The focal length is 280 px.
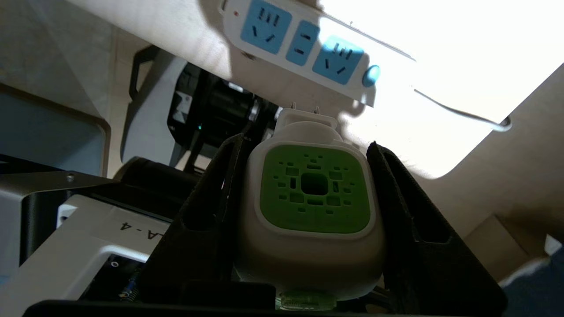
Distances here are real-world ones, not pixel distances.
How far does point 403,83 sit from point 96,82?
1158 millimetres

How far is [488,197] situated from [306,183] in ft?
4.562

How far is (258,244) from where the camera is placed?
8.3 cm

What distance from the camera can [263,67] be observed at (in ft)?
0.917

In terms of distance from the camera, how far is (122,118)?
3.627 ft

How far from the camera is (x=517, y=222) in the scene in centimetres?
123.0

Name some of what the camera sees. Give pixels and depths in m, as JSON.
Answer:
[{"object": "table", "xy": [462, 71], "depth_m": 0.269}, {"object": "flat white power strip", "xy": [304, 48], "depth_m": 0.239}]

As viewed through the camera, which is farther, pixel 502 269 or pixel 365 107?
pixel 502 269

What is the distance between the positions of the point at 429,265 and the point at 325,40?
0.676ft

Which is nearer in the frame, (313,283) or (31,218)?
(313,283)

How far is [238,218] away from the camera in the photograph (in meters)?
0.092

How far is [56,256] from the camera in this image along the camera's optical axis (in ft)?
0.831

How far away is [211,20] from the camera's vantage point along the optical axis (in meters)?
0.256

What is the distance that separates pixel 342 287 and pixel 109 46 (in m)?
1.194

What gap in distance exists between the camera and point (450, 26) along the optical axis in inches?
9.84

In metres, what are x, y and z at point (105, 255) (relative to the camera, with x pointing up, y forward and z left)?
(-0.095, 0.277, 0.175)

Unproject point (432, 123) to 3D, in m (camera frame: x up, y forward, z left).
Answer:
(0.036, 0.296, -0.155)

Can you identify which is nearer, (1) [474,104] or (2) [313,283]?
(2) [313,283]
